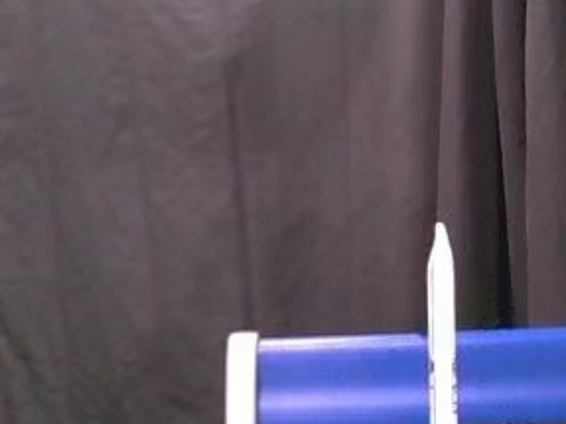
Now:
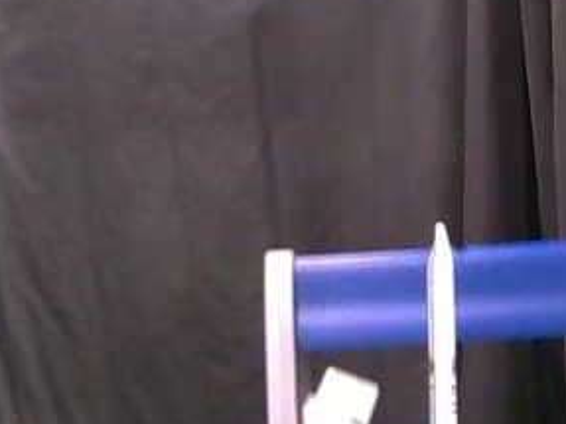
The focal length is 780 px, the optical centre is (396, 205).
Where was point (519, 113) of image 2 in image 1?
[492, 171]
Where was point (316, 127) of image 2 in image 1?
[290, 175]
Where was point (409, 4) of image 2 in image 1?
[385, 57]
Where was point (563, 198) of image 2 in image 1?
[533, 262]
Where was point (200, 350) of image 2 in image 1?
[166, 396]
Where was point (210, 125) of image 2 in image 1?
[182, 169]
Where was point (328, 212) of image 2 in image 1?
[299, 261]
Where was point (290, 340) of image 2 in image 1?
out of view
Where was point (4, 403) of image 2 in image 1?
out of view
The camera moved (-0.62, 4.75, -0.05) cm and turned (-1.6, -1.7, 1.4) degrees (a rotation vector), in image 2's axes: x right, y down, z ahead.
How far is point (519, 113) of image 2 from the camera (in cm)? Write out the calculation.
In image 1: (492, 171)
Lens distortion: small
With the camera's turn undone = (492, 171) rotated by (1.6, 1.7, -1.4) degrees = (515, 146)
Parallax in y = 146 - 113 = 33 px
Pixels from centre = 146 - 205 = -59 px
Depth = (focal length × move down - pixels from centre × move ahead) / parallax = (780 × 4.75 - (-59) × (-0.05)) / 33 = (3705 - 2.95) / 33 = 3702.05 / 33 = 112.2 cm
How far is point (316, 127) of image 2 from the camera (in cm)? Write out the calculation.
In image 1: (290, 175)
Lens distortion: small
With the camera's turn undone = (290, 175) rotated by (1.6, 1.7, -1.4) degrees = (312, 156)
Parallax in y = 156 - 127 = 29 px
Pixels from centre = 156 - 205 = -49 px
Depth = (focal length × move down - pixels from centre × move ahead) / parallax = (780 × 4.75 - (-49) × (-0.05)) / 29 = (3705 - 2.45) / 29 = 3702.55 / 29 = 127.7 cm
